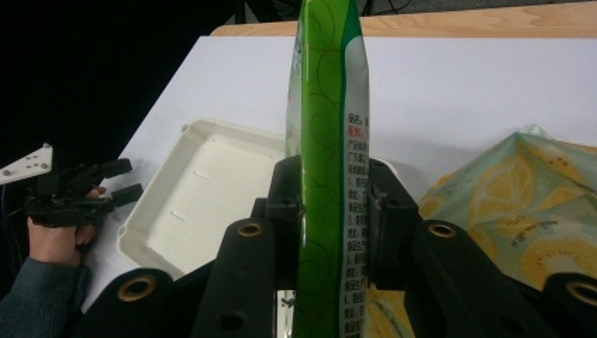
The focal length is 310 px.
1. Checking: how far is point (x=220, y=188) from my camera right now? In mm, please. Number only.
409
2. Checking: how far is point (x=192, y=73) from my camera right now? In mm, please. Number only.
570
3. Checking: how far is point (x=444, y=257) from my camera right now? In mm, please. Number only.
63
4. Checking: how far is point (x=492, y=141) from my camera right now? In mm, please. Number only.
288
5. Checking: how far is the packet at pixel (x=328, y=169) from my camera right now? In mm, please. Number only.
79
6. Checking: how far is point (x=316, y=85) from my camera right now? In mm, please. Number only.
79
